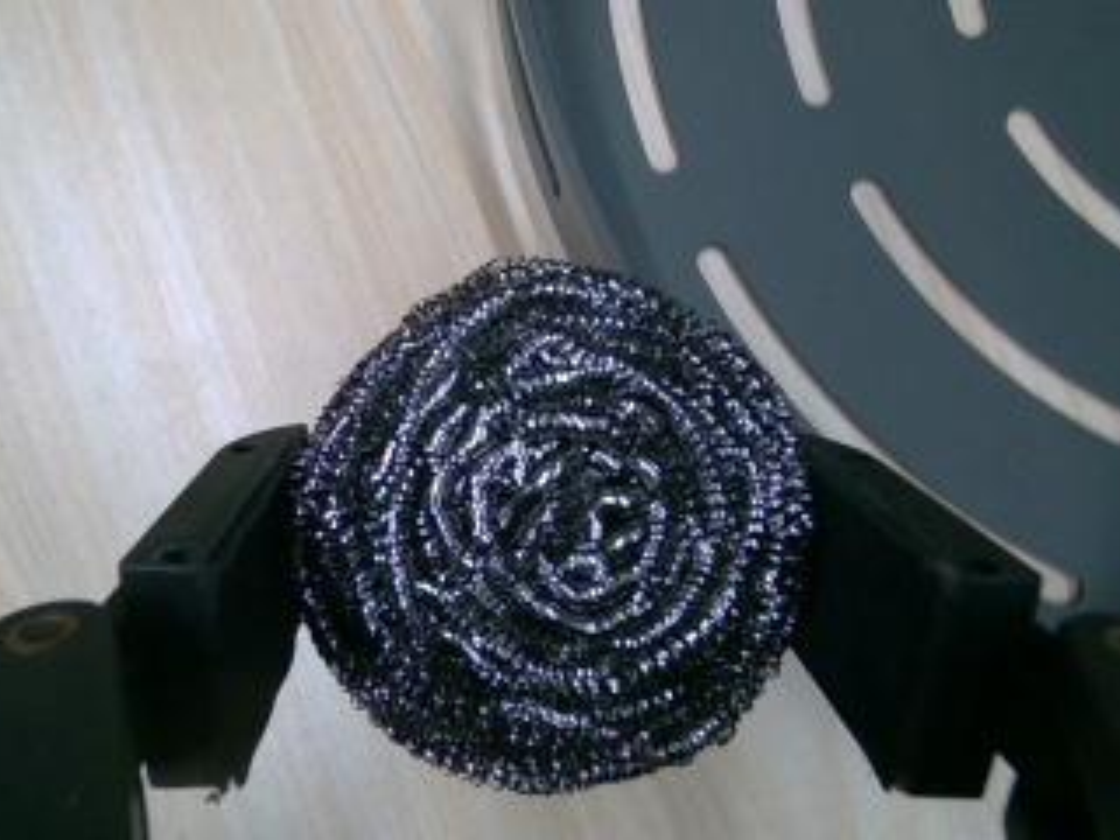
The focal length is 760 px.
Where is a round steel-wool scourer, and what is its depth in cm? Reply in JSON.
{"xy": [558, 505], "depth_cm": 6.7}
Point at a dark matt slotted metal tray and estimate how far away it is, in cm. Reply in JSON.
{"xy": [1093, 498], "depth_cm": 17.7}
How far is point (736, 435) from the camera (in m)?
0.070
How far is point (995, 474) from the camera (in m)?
0.178
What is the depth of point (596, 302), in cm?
7.2
